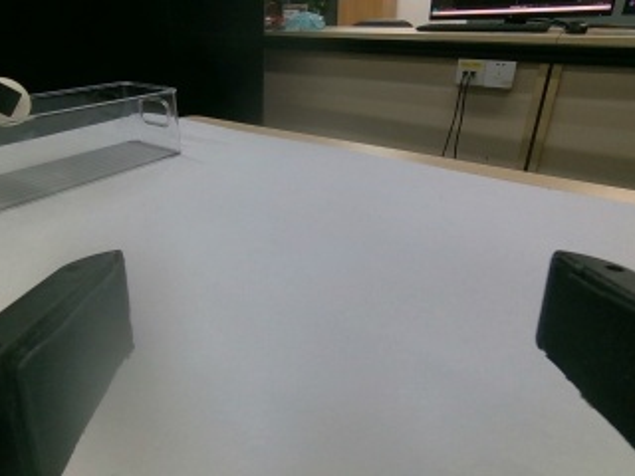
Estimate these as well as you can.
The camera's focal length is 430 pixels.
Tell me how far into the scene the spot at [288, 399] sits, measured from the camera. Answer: around 18.6 centimeters
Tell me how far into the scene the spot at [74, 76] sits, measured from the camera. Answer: around 89.8 centimeters
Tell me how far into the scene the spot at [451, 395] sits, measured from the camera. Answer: around 19.0 centimeters
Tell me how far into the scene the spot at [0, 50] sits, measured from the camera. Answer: around 77.7 centimeters
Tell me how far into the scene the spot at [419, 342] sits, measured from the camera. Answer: around 21.9 centimeters
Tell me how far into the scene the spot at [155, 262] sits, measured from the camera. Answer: around 28.3 centimeters
